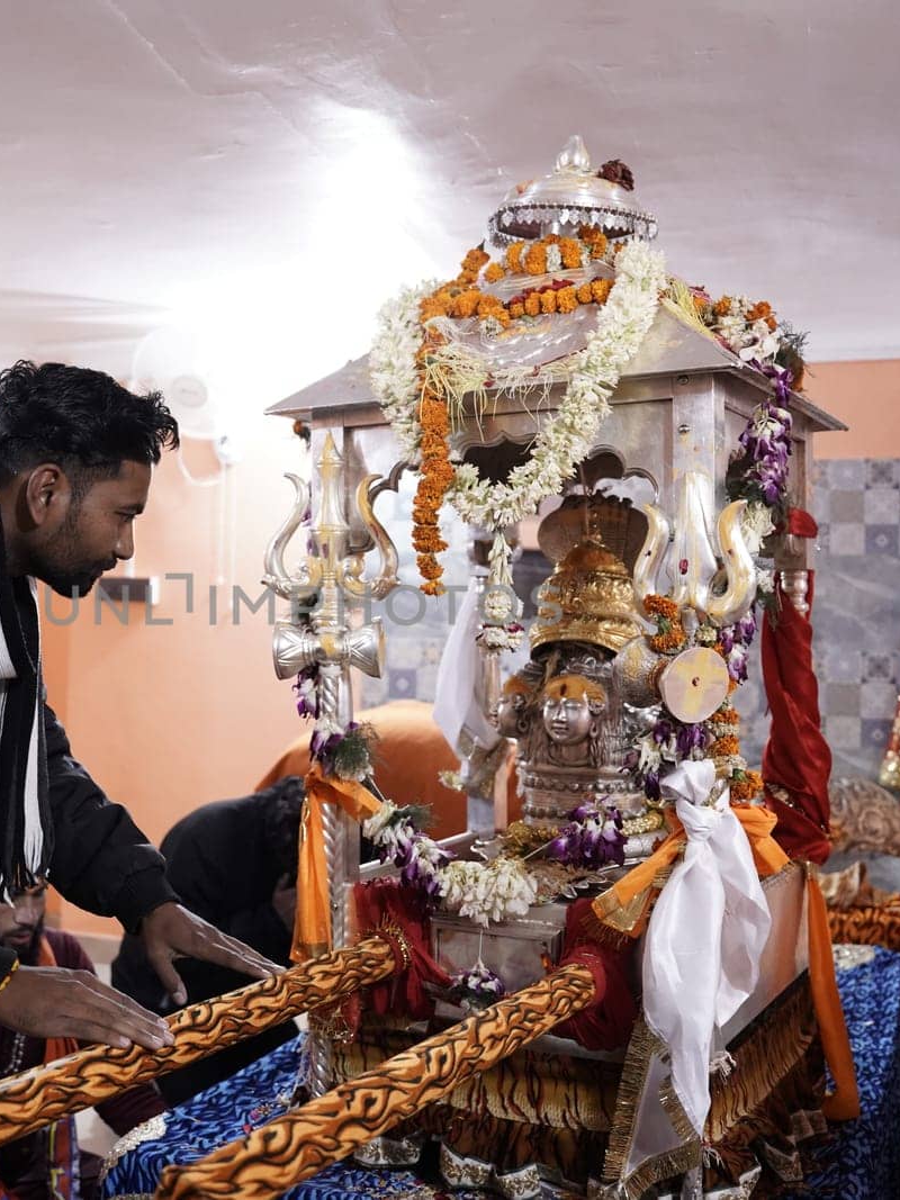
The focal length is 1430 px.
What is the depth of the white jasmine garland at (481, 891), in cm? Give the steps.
Opposite edges: (438, 892), (537, 892)
True size ≈ 21.0 cm
Apparent size = 537 - 438 = 99 px
Distance from the camera = focal length · true size / apparent size = 1430 · 21.0 / 99 = 303.3 cm
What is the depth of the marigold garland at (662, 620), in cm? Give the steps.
Opposite edges: (662, 594), (668, 656)
True size ≈ 12.5 cm
Apparent size = √((668 - 662)² + (656 - 594)²) = 62 px
Distance from the camera = focal length · true size / apparent size = 1430 · 12.5 / 62 = 288.3 cm
